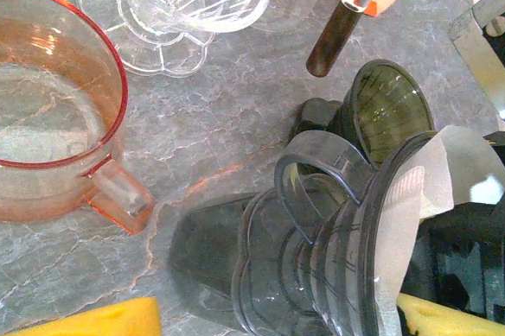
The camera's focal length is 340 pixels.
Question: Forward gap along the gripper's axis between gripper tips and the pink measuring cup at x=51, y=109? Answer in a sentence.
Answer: The forward distance from the fingertips along the tool axis to the pink measuring cup at x=51, y=109 is 13.6 centimetres.

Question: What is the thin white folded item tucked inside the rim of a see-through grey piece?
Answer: It looks like a paper coffee filter.

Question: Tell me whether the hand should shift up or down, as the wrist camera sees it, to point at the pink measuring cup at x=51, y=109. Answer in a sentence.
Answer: Going by the hand-eye camera, the hand must shift toward the pink measuring cup at x=51, y=109 up.

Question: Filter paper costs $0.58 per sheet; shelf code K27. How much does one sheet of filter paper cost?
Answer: $0.58 per sheet

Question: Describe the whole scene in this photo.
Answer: Several see-through plastic pieces of kitchenware sit on a grey marble-patterned surface, including a pinkish jug, a clear piece with a scalloped base, and smoky grey and dark green drippers. White paper sits in one of the grey drippers, and a brown handle lies near the top. Yellow gripper tips show along the bottom edge.

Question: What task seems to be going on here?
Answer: Handling or setting up coffee-making gear.

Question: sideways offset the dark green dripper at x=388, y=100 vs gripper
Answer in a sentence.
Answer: To be in line with the dark green dripper at x=388, y=100, the fingertips should slide 10.6 centimetres to the right.

